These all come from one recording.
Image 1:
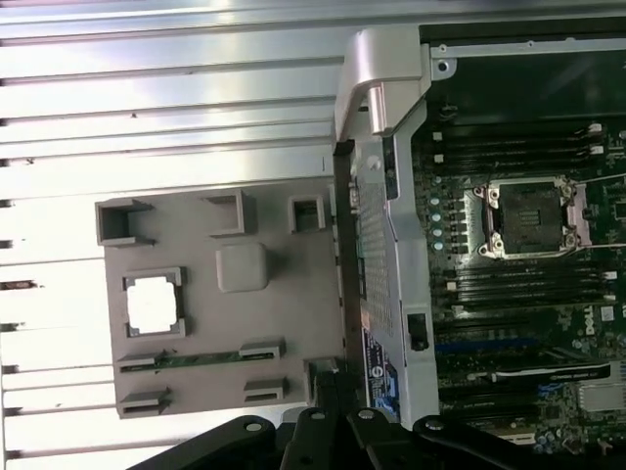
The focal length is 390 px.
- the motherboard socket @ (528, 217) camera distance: 0.362 m
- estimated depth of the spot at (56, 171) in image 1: 0.375 m
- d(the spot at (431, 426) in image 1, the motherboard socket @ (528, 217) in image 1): 0.314 m
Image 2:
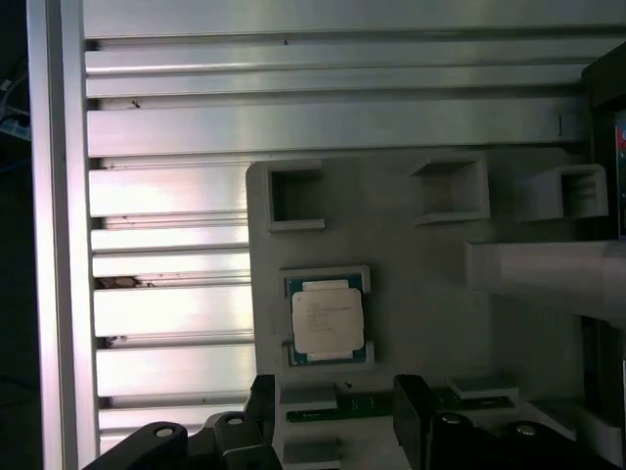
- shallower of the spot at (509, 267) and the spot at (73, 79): the spot at (509, 267)
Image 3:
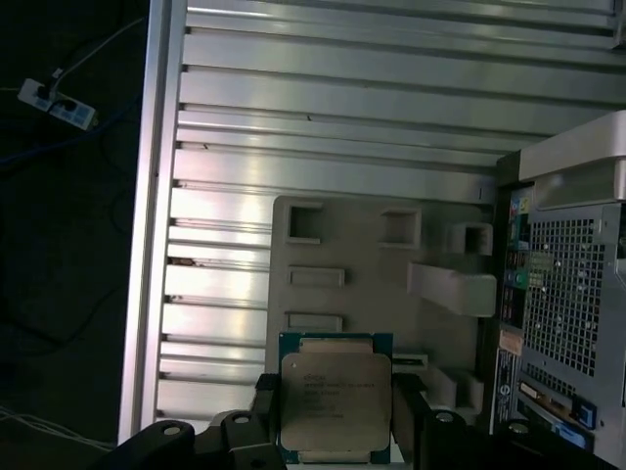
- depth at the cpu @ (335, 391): 0.148 m
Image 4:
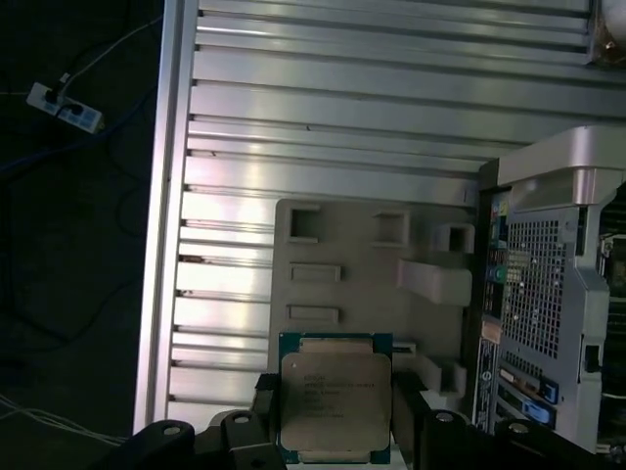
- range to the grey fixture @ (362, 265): 0.434 m
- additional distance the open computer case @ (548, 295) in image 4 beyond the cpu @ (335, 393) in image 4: 0.170 m
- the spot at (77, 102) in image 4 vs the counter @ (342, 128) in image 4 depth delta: 0.794 m
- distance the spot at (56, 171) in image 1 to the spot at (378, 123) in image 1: 0.327 m
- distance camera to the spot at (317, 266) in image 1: 0.370 m
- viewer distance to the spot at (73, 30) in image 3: 1.213 m
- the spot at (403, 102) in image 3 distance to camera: 0.404 m
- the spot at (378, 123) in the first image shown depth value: 0.219 m
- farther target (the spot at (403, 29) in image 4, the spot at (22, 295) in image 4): the spot at (22, 295) in image 4
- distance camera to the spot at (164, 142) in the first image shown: 0.379 m
